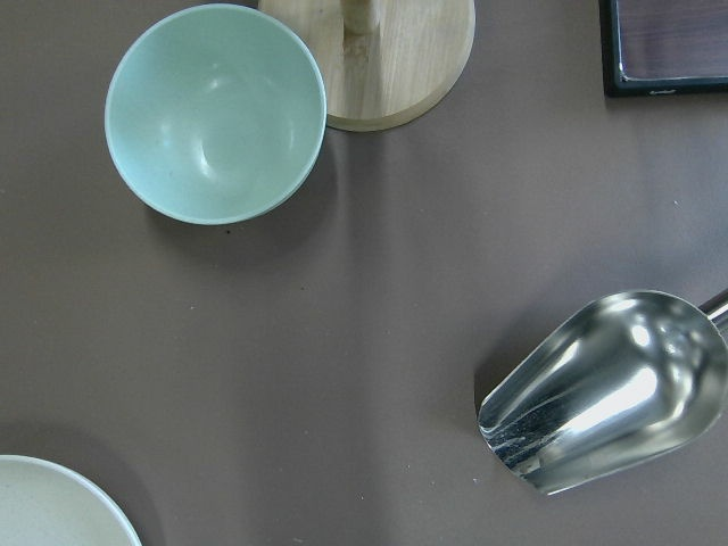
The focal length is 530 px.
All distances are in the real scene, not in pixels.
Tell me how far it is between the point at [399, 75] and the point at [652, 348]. approx 235 millimetres
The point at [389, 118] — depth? 355 millimetres, roughly.
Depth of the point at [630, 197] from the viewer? Approximately 348 millimetres.
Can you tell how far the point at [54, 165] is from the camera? Close to 377 millimetres.
